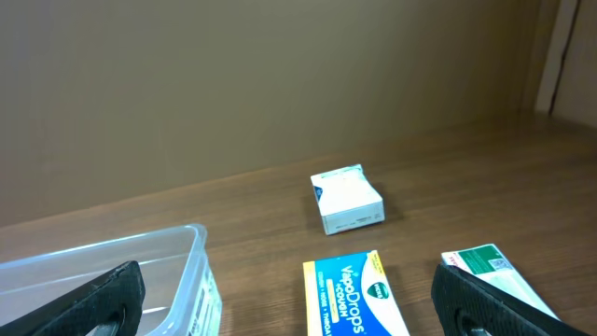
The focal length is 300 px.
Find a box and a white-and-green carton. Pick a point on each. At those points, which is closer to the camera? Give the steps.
Box: pixel (349, 200), depth ≈ 39.9 cm
White-and-green carton: pixel (481, 260), depth ≈ 28.3 cm
Comparison: 28.3 < 39.9
Closer: white-and-green carton
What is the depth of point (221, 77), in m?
0.553
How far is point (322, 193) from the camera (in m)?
0.427
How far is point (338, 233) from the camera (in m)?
0.403
